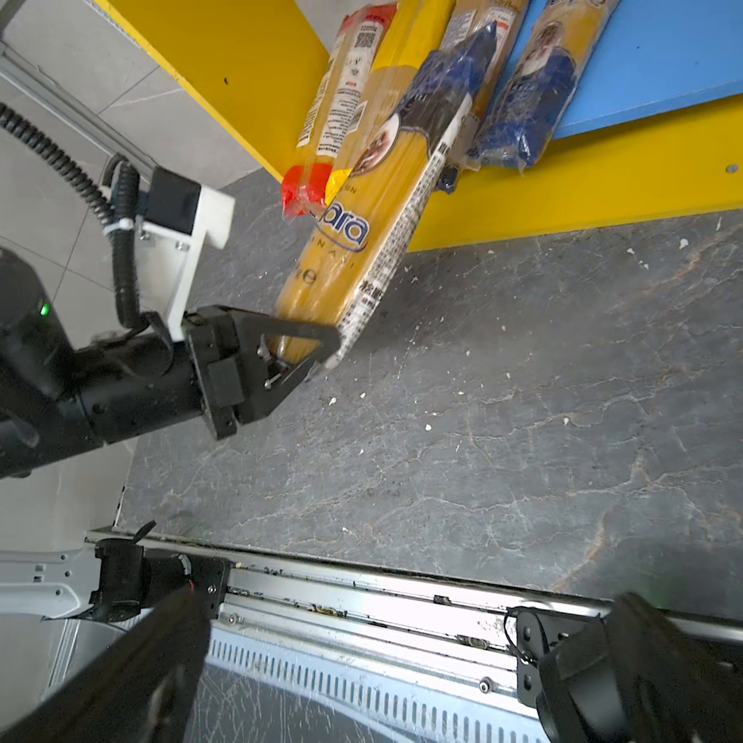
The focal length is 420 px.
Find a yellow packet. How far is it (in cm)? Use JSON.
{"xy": [335, 287], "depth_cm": 30.6}
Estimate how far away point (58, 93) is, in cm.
80.3
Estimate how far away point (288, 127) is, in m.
0.512
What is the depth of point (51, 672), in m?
0.717
